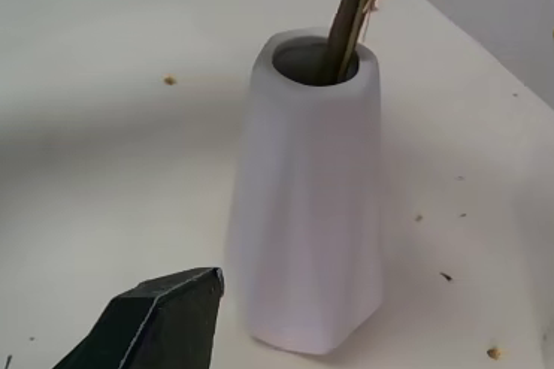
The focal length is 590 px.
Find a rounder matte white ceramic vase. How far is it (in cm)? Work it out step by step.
Location: (303, 221)
Opposite edges: (235, 192), (378, 192)
Size in the image = 378 - 235 = 143 px
Real size: about 5.8 cm
Distance = focal length * real size / size in the image = 590 * 5.8 / 143 = 23.9 cm
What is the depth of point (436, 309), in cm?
33.8
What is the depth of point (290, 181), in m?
0.221
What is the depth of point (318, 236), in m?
0.239
